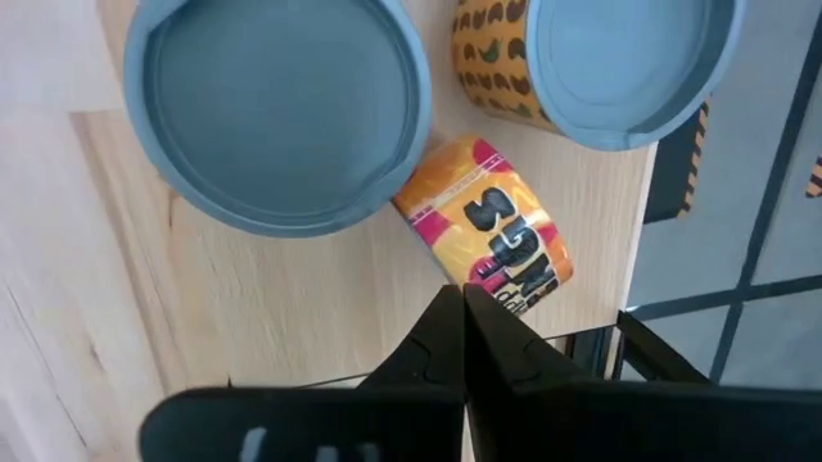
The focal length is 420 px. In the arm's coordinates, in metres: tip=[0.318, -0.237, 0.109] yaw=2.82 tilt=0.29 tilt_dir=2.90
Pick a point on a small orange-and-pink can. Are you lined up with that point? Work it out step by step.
Small orange-and-pink can: pixel (466, 200)
Spot straight below the gripper: (395, 225)
Error right in the picture ≈ 0.007 m
Error up in the picture ≈ 0.024 m
Picture right, in the arm's axes = (cos(yaw), sin(yaw)) = (cos(2.82), sin(2.82)) = (-0.949, 0.316)
Picture up, in the arm's axes = (-sin(yaw), cos(yaw)) = (-0.316, -0.949)
Move = error right · picture right + error up · picture up = 0.007 · (-0.949, 0.316) + 0.024 · (-0.316, -0.949) = (-0.014, -0.021) m
New position = tip + move = (0.318, -0.237) + (-0.014, -0.021) = (0.304, -0.258) m
Distance to move = √((-0.014)² + (-0.021)²) = 0.025 m
Lined up (within 0.02 m)? 0.025 ≥ 0.02, so no
